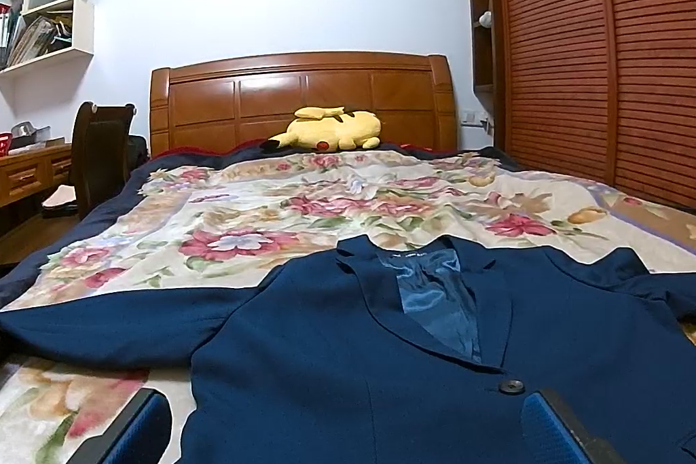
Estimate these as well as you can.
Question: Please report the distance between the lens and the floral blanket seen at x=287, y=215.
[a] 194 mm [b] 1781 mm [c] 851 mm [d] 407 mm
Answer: c

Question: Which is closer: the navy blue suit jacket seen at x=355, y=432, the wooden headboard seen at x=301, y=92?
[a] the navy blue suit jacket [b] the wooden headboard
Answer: a

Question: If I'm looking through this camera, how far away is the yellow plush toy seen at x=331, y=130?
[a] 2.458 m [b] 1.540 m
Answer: b

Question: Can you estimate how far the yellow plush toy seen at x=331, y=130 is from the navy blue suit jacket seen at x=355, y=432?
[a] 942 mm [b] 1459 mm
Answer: b

